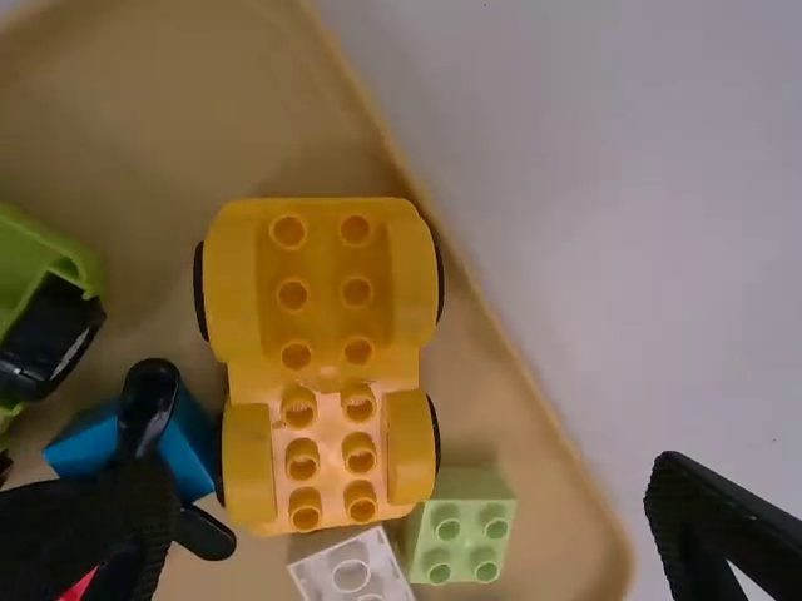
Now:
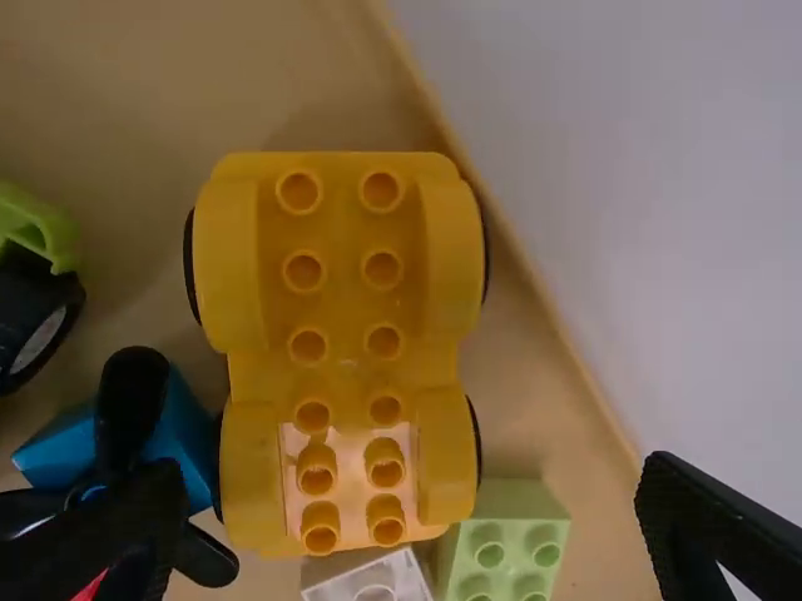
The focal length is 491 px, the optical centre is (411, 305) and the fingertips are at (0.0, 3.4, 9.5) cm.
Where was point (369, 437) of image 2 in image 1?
[346, 432]
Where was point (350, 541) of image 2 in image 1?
[330, 520]
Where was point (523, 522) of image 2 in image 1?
[476, 502]
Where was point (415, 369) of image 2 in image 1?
[384, 375]
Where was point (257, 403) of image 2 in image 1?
[253, 404]
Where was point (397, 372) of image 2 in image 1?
[370, 377]
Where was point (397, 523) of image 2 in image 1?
[370, 504]
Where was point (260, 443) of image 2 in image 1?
[254, 438]
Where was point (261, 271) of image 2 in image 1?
[258, 295]
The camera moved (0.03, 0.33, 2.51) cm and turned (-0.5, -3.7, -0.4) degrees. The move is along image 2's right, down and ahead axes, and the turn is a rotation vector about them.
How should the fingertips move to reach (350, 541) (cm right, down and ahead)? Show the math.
Match in image 1: (330, 520)
Lens distortion: small
With the camera's turn undone = (330, 520) rotated by (0.5, 3.7, 0.4) degrees = (361, 513)
Disparity in y = 513 - 541 = -28 px
Pixels from centre = 513 - 305 = 208 px
Depth = (focal length × move down - pixels from centre × move ahead) / disparity = (491 × 0.33 - 208 × 2.51) / (-28) = (162.03 - 522.08) / (-28) = -360.05 / (-28) = 12.9 cm
Right of the camera = (x - centre x) × depth / focal length = (350 - 411) × 12.9 / 491 = -1.6 cm
Down from the camera = (y - centre y) × depth / focal length = (541 - 305) × 12.9 / 491 = 6.2 cm
From the fingertips = (right, down, depth) - fingertips = (-1.6, 6.2, 12.9) - (0.0, 3.4, 9.5) = (-1.6, 2.8, 3.4) cm
Is that point where the fingertips would close? no
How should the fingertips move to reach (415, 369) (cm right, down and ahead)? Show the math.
Match in image 1: (384, 375)
Lens distortion: small
With the camera's turn undone = (384, 375) rotated by (0.5, 3.7, 0.4) degrees = (415, 370)
Disparity in y = 370 - 369 = 1 px, too small to triangulate
Estimated depth ≈ 11.1 cm
Right of the camera = (x - centre x) × depth / focal length = (415 - 411) × 11.1 / 491 = 0.1 cm
Down from the camera = (y - centre y) × depth / focal length = (369 - 305) × 11.1 / 491 = 1.4 cm
From the fingertips = (right, down, depth) - fingertips = (0.1, 1.4, 11.1) - (0.0, 3.4, 9.5) = (0.1, -2.0, 1.6) cm
Is that point where the fingertips would close? no
